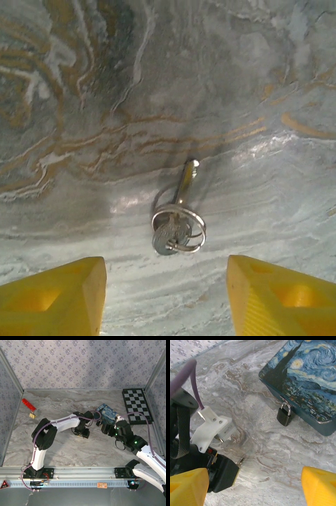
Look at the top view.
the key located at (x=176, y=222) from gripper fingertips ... 1.8 centimetres
